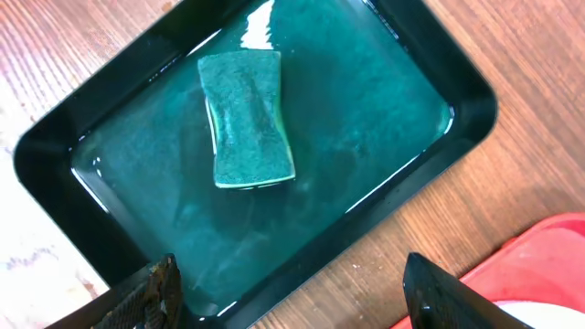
Using clock directions with 12 straight ahead, is the black tray at pixel column 475, row 100 nearer 3 o'clock or 9 o'clock for someone in front of the camera facing it?
9 o'clock.

If I push the black tray at pixel column 475, row 100 from its left side, will it move away from the centre or toward the centre of the photo?
Away from the centre.

